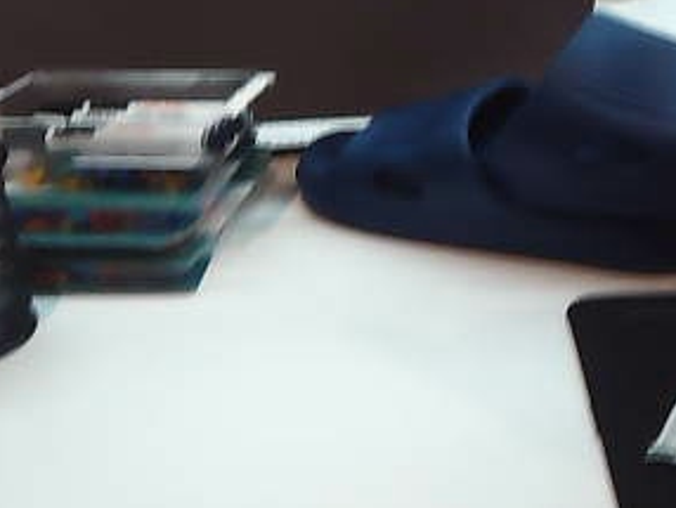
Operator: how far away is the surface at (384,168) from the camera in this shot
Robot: Estimated at 64.4 cm.
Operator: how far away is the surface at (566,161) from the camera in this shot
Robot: Estimated at 57.8 cm.
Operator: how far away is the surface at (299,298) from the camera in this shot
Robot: Estimated at 58.6 cm.
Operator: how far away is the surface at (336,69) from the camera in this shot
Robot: Estimated at 77.6 cm.
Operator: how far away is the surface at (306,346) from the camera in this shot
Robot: Estimated at 53.6 cm.
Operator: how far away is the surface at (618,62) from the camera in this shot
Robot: Estimated at 57.8 cm.
